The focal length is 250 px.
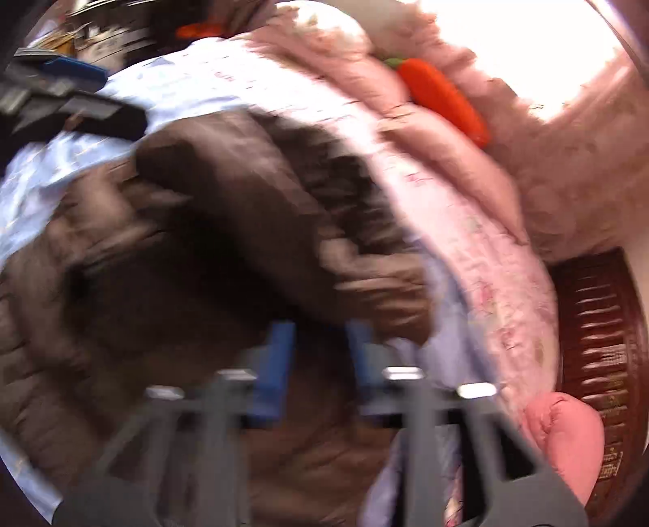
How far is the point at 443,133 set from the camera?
68.3 centimetres

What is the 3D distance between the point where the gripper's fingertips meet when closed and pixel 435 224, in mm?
558

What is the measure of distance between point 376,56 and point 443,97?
13.89 inches

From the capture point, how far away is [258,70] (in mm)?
571

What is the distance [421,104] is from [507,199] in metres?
0.523

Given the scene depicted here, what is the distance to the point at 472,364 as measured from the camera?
44.2 centimetres

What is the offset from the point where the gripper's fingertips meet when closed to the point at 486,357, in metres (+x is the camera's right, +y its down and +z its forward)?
(0.386, 0.182, 0.328)

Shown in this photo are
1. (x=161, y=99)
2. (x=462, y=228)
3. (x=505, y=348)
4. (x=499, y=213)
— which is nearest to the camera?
(x=161, y=99)

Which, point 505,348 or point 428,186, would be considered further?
point 428,186

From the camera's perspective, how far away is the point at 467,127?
0.780 m

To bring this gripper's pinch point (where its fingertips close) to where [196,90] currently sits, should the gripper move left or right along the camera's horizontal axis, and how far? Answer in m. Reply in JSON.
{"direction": "left", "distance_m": 0.299}

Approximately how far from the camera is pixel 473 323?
488 millimetres

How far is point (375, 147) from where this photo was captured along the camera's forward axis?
0.621 m

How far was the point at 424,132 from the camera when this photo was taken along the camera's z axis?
648 mm

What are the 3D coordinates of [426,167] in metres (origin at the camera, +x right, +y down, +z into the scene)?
(0.337, -0.309, 0.701)

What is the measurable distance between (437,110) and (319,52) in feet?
1.673

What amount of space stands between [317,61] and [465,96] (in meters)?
0.657

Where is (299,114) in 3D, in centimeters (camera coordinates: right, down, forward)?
(-5.4, -37.3, 53.6)

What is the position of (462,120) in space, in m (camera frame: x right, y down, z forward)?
(0.578, -0.587, 0.771)

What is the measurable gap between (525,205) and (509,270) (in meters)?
0.548

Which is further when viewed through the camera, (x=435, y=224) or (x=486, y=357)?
(x=435, y=224)

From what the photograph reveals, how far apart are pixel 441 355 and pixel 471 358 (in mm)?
116

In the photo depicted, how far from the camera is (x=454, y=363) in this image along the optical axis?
41.6 centimetres

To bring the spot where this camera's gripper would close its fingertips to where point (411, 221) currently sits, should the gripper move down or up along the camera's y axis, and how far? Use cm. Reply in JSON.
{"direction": "up", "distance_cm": 13.4}

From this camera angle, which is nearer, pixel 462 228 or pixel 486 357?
pixel 486 357

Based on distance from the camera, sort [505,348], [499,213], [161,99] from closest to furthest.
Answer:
[161,99] < [505,348] < [499,213]

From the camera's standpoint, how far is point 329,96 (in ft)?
2.146
